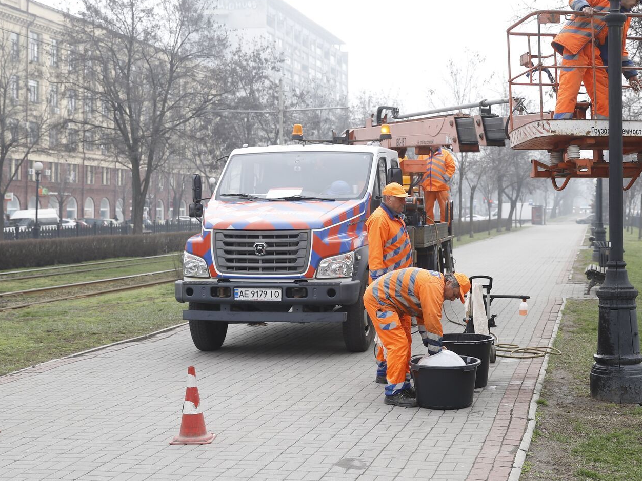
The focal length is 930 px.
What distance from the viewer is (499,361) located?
33.2 feet

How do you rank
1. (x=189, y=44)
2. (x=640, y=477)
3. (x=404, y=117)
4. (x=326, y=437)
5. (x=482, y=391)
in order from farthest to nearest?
(x=189, y=44), (x=404, y=117), (x=482, y=391), (x=326, y=437), (x=640, y=477)

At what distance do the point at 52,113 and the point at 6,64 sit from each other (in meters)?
2.94

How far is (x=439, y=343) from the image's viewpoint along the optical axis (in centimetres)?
787

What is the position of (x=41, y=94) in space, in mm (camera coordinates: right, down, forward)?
(-18663, -9809, 62869)

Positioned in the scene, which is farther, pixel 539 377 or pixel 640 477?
pixel 539 377

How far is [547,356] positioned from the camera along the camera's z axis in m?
10.3

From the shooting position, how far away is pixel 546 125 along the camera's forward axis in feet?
26.0

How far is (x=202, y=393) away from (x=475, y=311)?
265 centimetres

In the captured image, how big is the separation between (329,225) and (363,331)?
1401 millimetres

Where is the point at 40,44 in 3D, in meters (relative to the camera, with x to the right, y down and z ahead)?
(-14.32, -10.06, 47.94)

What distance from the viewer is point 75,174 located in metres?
72.8

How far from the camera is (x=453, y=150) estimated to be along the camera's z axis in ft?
42.7

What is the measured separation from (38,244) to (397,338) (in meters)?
22.1

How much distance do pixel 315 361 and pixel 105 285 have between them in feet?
40.0

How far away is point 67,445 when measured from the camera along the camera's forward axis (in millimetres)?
6794

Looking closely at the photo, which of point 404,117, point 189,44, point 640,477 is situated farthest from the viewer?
point 189,44

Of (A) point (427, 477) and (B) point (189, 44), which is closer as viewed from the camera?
(A) point (427, 477)

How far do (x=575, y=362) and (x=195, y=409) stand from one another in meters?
4.86

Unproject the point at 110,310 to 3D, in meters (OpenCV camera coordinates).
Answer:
(-3.56, 1.18, 16.00)

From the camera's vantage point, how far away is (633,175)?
9215 mm

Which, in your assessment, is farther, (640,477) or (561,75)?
(561,75)

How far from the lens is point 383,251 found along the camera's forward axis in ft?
28.9
